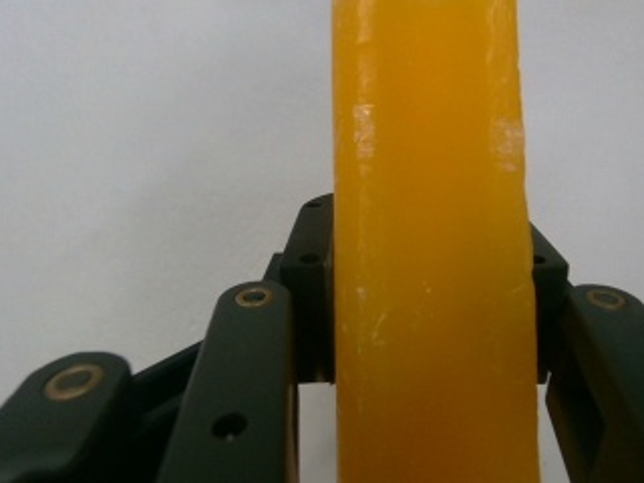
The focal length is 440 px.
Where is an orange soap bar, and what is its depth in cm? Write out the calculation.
Location: (433, 254)
Edge pixels: (335, 243), (531, 239)
Apparent size = sqrt((531 - 335)**2 + (243 - 239)**2) = 196 px
Real size ~ 3.4 cm
Distance from the camera = focal length * real size / apparent size = 440 * 3.4 / 196 = 7.6 cm
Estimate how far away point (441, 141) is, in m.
0.076
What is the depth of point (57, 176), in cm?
18.1
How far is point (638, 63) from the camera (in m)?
0.192
